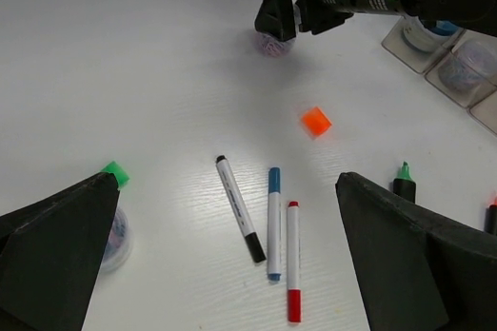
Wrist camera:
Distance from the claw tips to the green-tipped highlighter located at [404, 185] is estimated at 353 millimeters.
